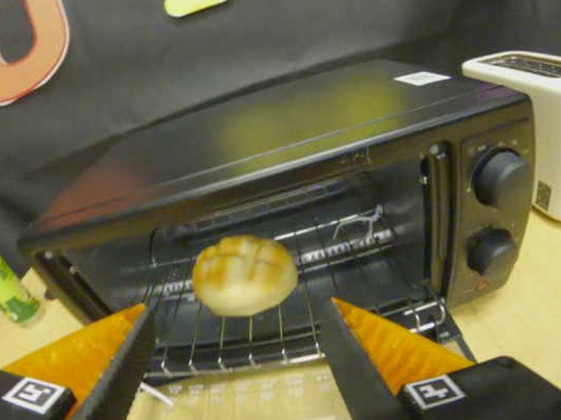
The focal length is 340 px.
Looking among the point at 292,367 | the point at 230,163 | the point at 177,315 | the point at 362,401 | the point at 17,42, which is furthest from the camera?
the point at 17,42

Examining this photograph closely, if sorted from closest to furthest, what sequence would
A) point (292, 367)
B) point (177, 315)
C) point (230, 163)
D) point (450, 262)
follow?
point (230, 163) < point (450, 262) < point (292, 367) < point (177, 315)

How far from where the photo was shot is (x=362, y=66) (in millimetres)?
310

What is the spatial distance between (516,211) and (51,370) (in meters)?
0.249

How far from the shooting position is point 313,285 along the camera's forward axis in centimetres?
29.1

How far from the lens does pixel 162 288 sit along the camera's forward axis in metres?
0.310

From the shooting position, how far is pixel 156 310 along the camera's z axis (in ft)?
0.962

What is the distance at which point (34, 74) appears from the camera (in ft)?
1.496

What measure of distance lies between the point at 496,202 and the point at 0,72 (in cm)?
76.0

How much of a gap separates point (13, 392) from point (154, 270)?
0.896 ft

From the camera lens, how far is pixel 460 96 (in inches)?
6.52

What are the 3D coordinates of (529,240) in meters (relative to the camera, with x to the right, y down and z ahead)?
(0.262, 0.042, 0.289)

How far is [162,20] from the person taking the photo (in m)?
0.459

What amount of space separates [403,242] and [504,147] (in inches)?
5.08

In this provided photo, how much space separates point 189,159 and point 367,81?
15.6 cm

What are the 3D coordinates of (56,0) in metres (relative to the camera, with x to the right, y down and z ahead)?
(-0.395, -0.434, 0.407)

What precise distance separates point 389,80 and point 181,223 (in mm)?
190

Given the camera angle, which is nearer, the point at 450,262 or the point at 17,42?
the point at 450,262

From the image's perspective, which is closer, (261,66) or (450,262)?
(450,262)

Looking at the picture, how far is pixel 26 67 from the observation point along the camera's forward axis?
17.59 inches

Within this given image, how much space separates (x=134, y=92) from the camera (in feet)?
1.639

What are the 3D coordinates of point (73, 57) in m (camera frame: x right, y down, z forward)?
(-0.351, -0.302, 0.458)

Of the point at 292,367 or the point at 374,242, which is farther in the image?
the point at 374,242
